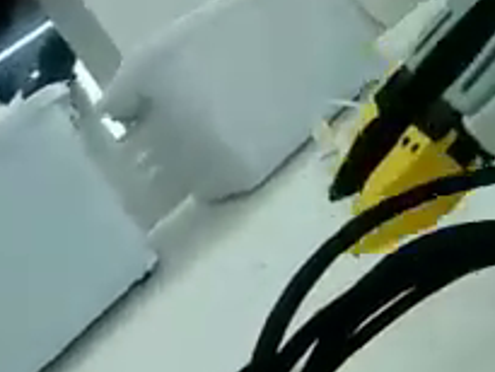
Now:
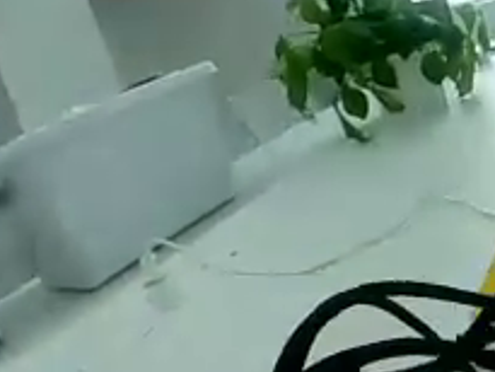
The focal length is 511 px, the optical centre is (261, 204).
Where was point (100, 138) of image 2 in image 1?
[229, 29]
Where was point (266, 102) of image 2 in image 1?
out of view
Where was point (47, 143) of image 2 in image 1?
[173, 45]
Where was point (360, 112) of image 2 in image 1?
out of view
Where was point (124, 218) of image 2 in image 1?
[271, 108]
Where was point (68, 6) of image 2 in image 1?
out of view
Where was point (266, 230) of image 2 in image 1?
hidden
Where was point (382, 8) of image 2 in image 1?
out of view
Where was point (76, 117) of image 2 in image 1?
[199, 11]
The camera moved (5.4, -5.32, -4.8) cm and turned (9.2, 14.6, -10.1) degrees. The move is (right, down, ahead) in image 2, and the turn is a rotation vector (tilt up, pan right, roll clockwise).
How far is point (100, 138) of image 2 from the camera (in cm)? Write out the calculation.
In image 1: (229, 29)
Lens distortion: too large to triangulate
Depth by eye ≈ 70.9 cm
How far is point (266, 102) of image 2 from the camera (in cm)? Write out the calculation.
In image 1: out of view, so can't triangulate
Depth by eye ≈ 162.8 cm
